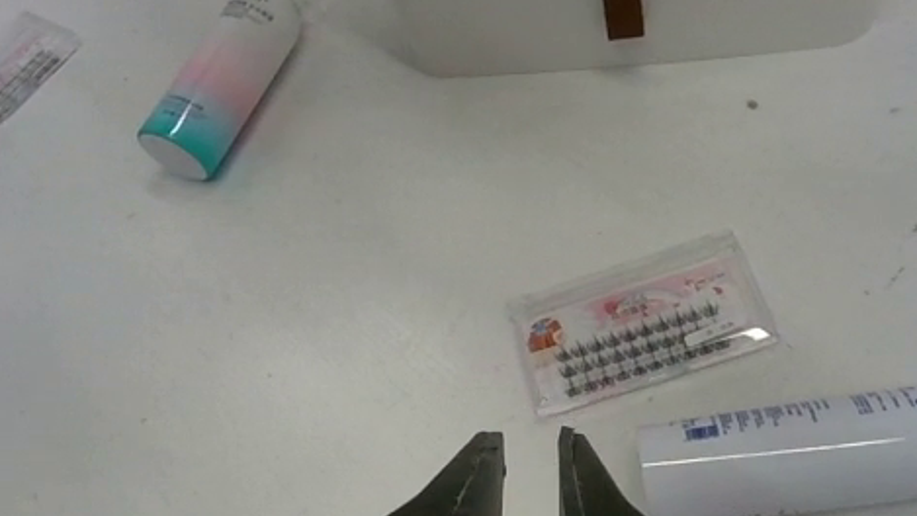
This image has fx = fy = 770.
Which way must you shift to be aligned with the bottle near (826, 454): left or right?
Answer:
right
How much further along its pointing direction must the tool tip go to reach the level of the bottle near (826, 454)? Give it in mm. Roughly is fine.
Answer:
76 mm
